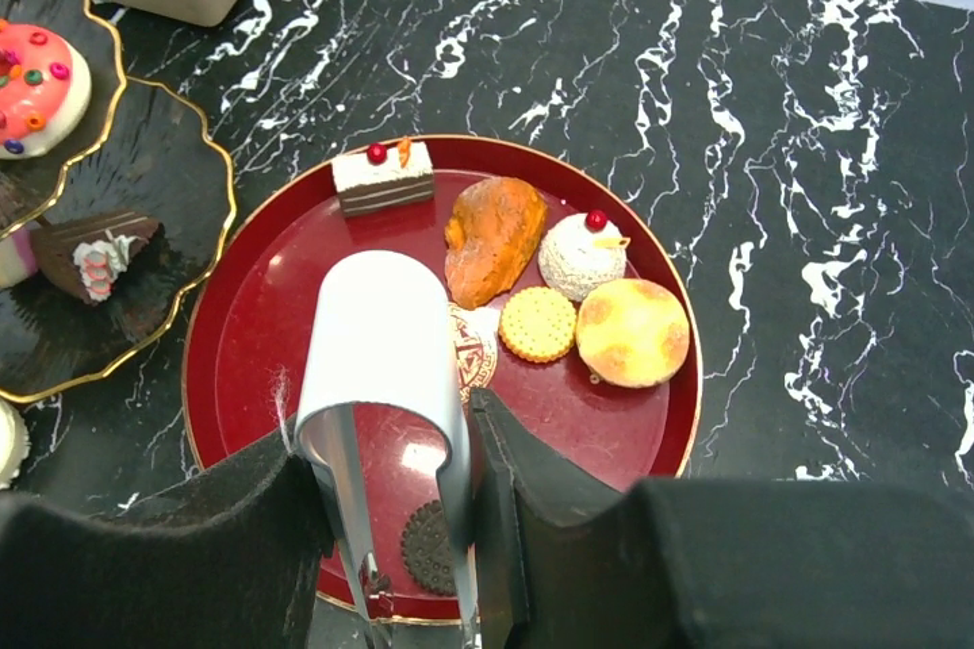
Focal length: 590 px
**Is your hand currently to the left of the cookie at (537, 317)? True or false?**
True

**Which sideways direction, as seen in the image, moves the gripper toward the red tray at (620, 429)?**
Right

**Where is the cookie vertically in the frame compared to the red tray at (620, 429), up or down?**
Up

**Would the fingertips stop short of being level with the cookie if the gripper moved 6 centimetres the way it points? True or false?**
True

